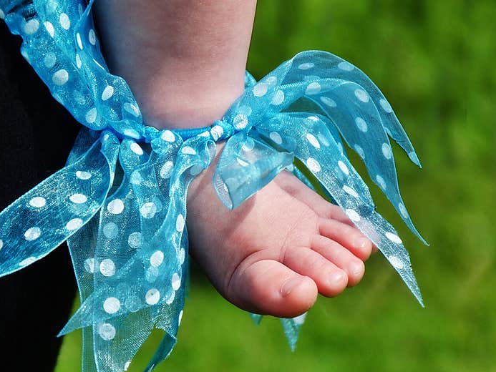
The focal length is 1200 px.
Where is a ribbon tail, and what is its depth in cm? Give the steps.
Location: (348, 190)
Edges: (290, 116), (422, 305)
Apparent size = √((422 − 290)² + (305 − 116)²) = 231 px
Real size ≈ 7.3 cm
Depth = focal length × real size ÷ apparent size = 1200 × 7.3 ÷ 231 = 37.9 cm
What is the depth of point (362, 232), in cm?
38.2
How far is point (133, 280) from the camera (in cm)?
36.1
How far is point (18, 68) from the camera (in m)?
0.362
